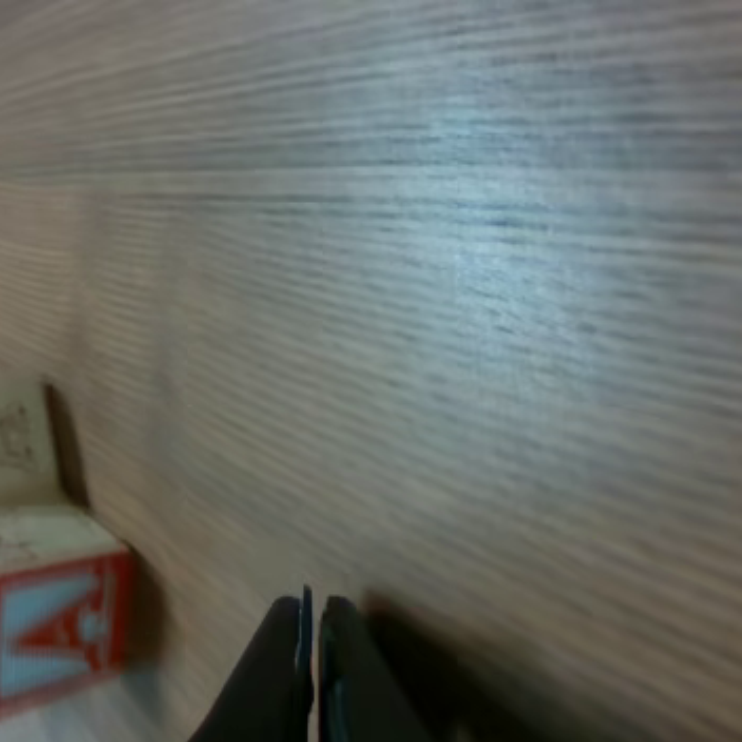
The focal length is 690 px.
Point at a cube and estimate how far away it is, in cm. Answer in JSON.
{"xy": [30, 570], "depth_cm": 12.0}
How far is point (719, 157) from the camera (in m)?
0.064
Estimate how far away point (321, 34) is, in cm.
10.1
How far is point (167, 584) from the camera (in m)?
0.129
